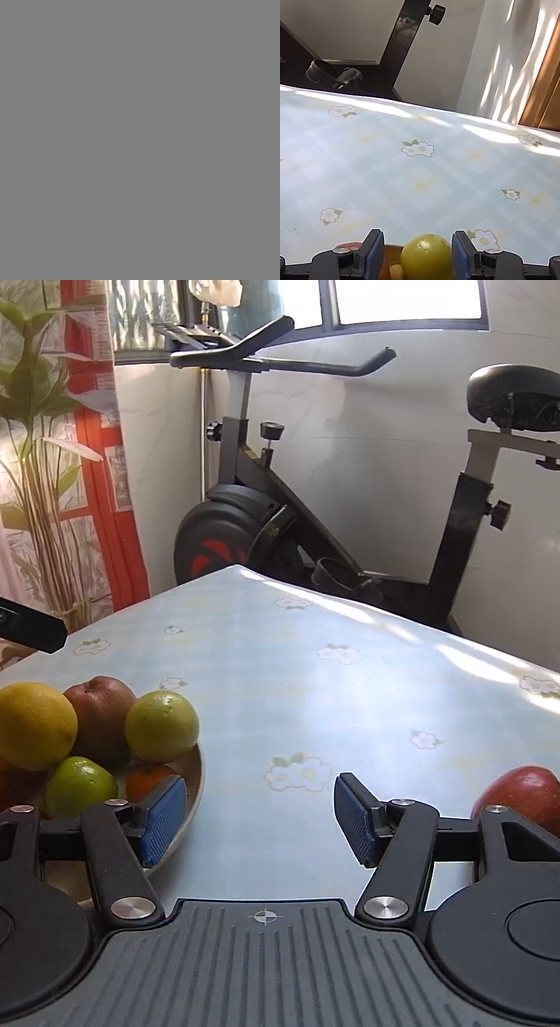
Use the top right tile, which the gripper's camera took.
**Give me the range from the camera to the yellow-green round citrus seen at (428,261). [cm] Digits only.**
22.6

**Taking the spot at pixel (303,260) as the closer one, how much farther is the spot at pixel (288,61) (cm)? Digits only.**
54.5

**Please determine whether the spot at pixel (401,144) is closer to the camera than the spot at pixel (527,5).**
yes

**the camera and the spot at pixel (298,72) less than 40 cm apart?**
no

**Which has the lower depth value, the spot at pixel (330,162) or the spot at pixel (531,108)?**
spot at pixel (330,162)

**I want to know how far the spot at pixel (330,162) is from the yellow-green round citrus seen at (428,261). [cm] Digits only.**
20.4

